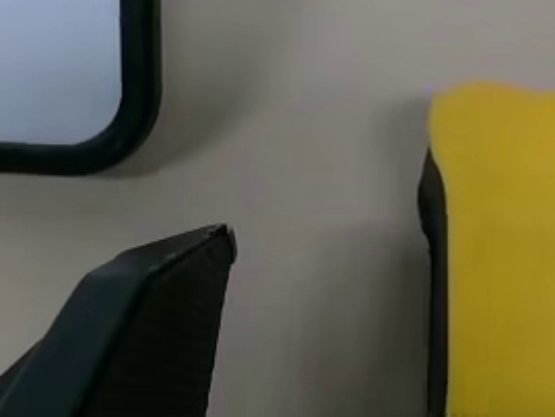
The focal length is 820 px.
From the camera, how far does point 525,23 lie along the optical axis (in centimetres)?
13.8

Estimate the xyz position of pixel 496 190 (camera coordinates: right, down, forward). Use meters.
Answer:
(0.030, -0.002, 0.111)

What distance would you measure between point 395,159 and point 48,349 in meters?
0.07

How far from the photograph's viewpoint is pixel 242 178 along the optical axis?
13.4 centimetres

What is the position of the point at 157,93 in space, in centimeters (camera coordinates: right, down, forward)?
(-1.7, -1.7, 12.5)

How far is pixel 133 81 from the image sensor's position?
4.74 inches

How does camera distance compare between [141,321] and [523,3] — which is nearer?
[141,321]

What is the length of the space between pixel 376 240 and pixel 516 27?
0.05 meters

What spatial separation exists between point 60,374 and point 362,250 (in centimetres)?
6.7

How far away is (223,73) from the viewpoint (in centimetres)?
14.0

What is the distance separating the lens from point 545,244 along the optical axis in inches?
4.22

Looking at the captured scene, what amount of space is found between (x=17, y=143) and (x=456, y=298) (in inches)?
2.59

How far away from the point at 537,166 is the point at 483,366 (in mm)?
30

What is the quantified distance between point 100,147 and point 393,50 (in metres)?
0.05

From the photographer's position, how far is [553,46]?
136mm

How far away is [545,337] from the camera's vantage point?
102mm

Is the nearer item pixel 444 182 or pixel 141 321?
pixel 141 321

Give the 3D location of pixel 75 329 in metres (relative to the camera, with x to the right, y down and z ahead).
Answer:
(-0.017, 0.010, 0.074)

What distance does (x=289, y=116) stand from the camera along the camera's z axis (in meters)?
0.14

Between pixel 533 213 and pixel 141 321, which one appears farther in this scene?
pixel 533 213

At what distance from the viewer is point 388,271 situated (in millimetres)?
128
